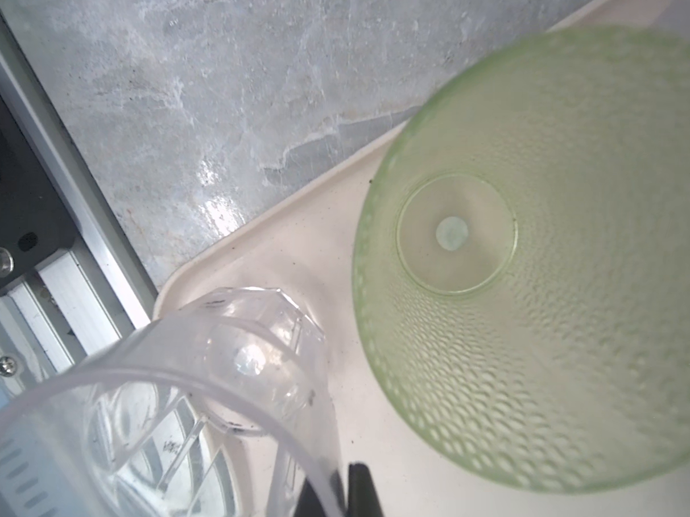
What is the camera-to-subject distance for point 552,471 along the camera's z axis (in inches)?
2.94

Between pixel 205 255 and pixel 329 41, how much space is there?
0.324ft

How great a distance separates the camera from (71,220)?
17.9 centimetres

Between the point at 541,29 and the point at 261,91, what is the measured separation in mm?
115

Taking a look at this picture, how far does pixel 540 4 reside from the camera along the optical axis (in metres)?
0.154

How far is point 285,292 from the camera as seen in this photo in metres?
0.172

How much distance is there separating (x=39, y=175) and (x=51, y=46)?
54 mm

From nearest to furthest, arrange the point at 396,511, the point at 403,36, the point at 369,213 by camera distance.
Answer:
the point at 369,213
the point at 403,36
the point at 396,511

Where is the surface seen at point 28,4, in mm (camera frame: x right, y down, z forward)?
(-140, -105, 168)

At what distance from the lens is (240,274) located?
0.172 metres

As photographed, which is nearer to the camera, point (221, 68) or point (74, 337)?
point (221, 68)

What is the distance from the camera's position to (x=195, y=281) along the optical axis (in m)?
0.172

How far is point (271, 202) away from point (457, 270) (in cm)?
8.6

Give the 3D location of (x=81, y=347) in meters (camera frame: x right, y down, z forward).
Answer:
(-0.131, 0.042, 0.187)

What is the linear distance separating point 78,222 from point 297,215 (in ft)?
0.345

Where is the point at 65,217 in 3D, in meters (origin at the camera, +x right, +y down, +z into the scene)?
(-0.131, -0.018, 0.177)

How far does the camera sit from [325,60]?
0.532 ft

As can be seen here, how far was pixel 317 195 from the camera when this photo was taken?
16.5cm

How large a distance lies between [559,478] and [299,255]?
12.1cm

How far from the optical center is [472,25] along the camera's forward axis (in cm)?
15.7

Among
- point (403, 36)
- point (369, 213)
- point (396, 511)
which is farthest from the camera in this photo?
point (396, 511)

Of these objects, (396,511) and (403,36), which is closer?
(403,36)

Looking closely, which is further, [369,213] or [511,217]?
[511,217]
